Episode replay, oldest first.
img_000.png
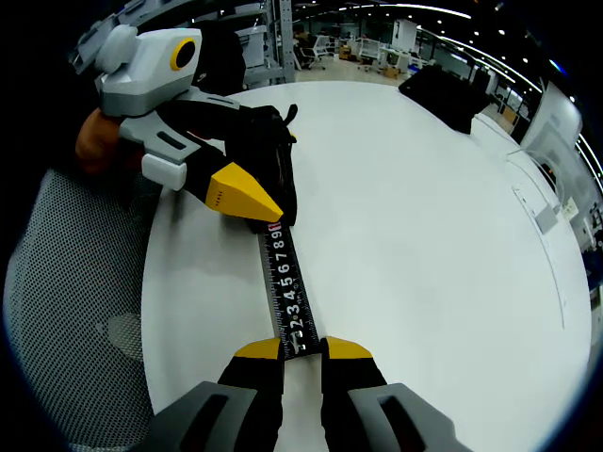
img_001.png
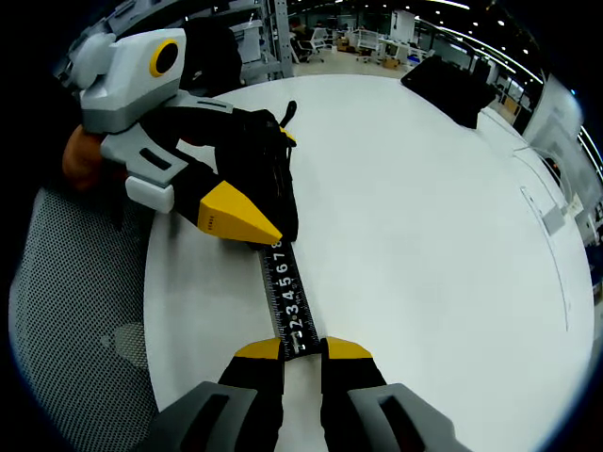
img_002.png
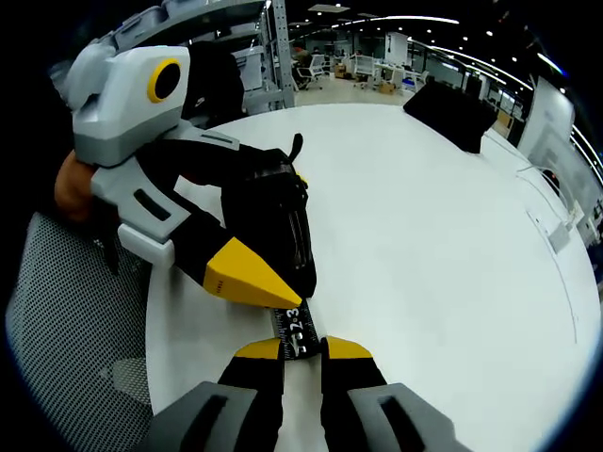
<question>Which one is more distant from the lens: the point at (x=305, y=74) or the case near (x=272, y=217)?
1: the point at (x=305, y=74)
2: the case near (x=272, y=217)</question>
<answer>1</answer>
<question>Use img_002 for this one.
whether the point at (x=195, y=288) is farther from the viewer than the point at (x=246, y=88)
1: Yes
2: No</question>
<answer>2</answer>
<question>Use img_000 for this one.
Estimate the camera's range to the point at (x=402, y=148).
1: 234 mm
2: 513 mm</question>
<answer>1</answer>
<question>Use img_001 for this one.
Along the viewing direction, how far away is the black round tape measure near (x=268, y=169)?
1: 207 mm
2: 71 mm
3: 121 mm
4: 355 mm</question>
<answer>3</answer>
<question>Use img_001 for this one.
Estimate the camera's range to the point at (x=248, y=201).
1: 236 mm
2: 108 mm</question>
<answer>2</answer>
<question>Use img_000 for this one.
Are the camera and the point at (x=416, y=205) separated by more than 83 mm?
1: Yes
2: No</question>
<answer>1</answer>
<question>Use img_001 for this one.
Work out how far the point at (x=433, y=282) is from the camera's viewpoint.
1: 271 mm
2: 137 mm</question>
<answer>2</answer>
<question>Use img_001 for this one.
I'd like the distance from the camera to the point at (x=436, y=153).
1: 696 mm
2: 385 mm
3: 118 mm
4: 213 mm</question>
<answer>4</answer>
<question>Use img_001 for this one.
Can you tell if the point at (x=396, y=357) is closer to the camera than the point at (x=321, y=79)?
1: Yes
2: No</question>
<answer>1</answer>
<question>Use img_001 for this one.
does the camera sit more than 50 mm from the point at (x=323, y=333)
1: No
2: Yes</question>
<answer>2</answer>
